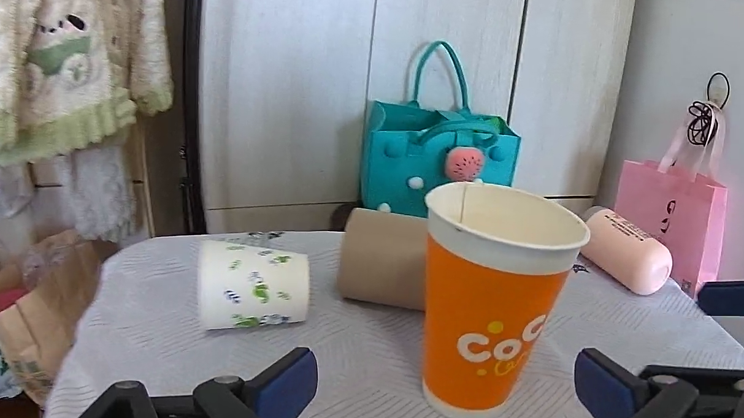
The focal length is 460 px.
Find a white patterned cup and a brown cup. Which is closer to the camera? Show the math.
White patterned cup: pixel (251, 285), depth ~ 29.1 cm
Brown cup: pixel (383, 264), depth ~ 33.6 cm
Depths: 29.1 < 33.6
Answer: white patterned cup
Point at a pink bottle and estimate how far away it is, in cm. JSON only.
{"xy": [625, 249], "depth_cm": 44.2}
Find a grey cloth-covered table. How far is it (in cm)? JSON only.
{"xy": [362, 371], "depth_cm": 29.8}
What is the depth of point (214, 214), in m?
0.889
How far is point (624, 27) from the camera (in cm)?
104.0
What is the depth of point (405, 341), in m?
0.334
